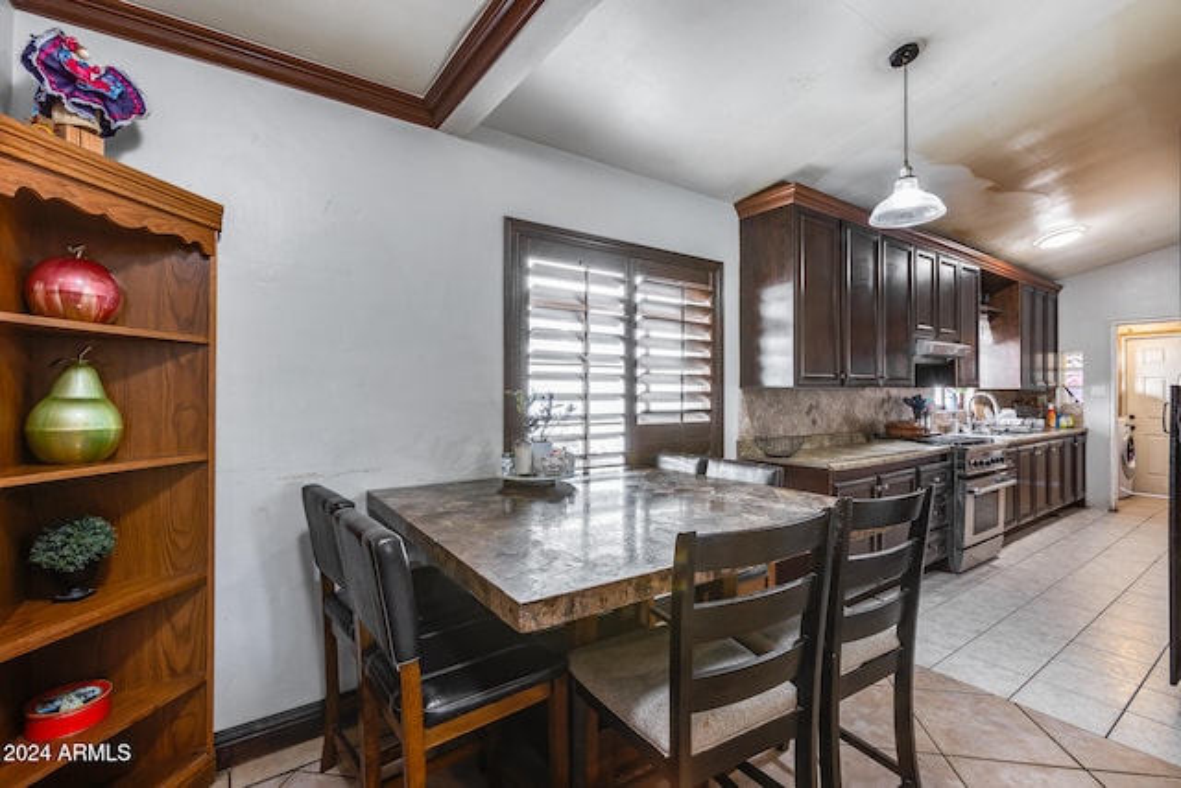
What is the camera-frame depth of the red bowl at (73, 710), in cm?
142.9
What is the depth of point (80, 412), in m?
1.397
